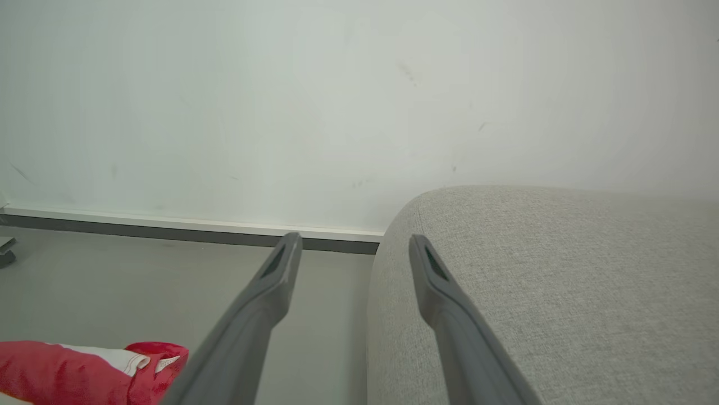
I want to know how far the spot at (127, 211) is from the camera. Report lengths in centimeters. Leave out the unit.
67.6
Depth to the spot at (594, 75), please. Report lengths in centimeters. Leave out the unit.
46.0
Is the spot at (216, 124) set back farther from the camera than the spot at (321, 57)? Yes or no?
Yes
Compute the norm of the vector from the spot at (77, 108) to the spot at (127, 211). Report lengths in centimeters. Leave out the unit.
25.2
